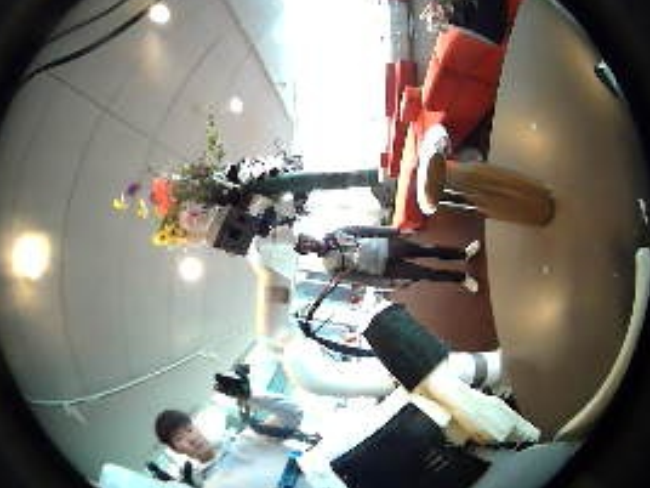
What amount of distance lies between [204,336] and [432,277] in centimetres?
269.9

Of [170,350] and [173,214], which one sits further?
[170,350]

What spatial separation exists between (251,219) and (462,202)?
0.350 meters

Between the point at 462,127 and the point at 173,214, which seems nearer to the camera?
the point at 173,214

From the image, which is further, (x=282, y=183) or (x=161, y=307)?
(x=161, y=307)

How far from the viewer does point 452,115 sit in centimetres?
120.0

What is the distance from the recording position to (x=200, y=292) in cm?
194.4

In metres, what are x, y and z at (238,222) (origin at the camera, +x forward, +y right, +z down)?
(0.258, -0.129, -0.032)

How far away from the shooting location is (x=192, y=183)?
10.62 inches

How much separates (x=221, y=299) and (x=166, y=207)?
256.3 centimetres

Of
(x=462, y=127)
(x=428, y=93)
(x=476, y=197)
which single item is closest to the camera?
(x=476, y=197)

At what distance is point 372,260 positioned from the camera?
1422mm

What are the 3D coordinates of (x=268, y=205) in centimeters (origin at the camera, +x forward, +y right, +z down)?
(29.3, -9.5, -6.4)

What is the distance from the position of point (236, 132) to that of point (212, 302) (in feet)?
8.251

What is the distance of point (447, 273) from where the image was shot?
1402 millimetres

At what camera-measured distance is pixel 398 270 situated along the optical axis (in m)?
1.279

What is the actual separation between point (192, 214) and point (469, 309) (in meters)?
1.995

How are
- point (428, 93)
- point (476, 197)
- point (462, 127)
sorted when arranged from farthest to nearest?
point (462, 127)
point (428, 93)
point (476, 197)

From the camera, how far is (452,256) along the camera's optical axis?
1.375 metres

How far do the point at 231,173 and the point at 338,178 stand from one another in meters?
0.176

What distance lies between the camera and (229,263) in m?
2.530

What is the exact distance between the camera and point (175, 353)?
4.867 ft

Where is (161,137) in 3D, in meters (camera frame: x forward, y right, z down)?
(1.180, -1.572, -1.012)
